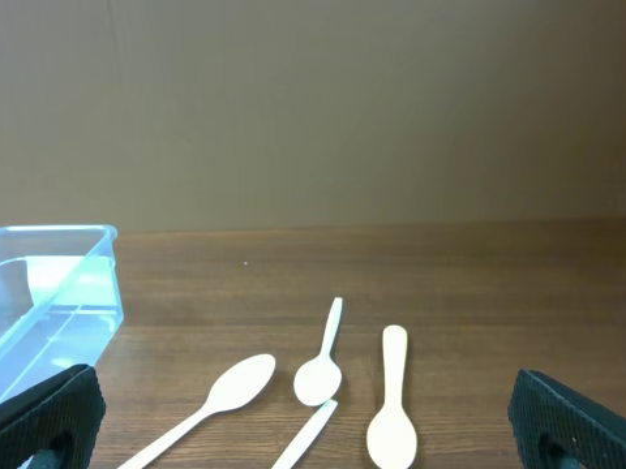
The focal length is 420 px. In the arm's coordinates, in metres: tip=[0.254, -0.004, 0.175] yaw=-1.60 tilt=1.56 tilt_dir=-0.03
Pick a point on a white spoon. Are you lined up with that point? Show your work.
White spoon: pixel (240, 383)
Where the gripper would land if it went straight down: below the picture
Error right in the picture ~ -0.058 m
Error up in the picture ~ 0.189 m
Picture right, in the arm's axes = (cos(yaw), sin(yaw)) = (cos(-1.60), sin(-1.60)) = (-0.029, -1.000)
Picture up, in the arm's axes = (-sin(yaw), cos(yaw)) = (1.000, -0.029)
Move = error right * picture right + error up * picture up = -0.058 * (-0.029, -1.000) + 0.189 * (1.000, -0.029) = (0.191, 0.053) m
Goal = tip + move = (0.254, -0.004) + (0.191, 0.053) = (0.445, 0.049) m
Length of the move = sqrt(0.191**2 + 0.053**2) = 0.198 m
Lined up (within 0.02 m)? 0.198 >= 0.02, so no
